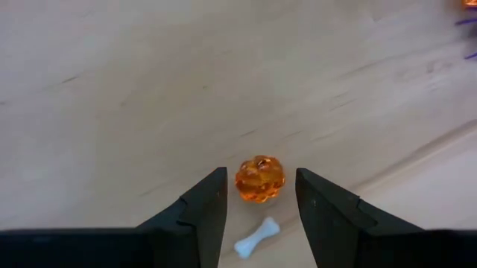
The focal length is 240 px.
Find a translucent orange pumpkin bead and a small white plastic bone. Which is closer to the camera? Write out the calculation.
Translucent orange pumpkin bead: at (259, 179), depth ≈ 10.7 cm
Small white plastic bone: at (256, 237), depth ≈ 12.8 cm
Depths: 10.7 < 12.8
Closer: translucent orange pumpkin bead
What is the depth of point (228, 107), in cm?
11.0
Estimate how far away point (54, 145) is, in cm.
10.2
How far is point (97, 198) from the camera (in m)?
0.110
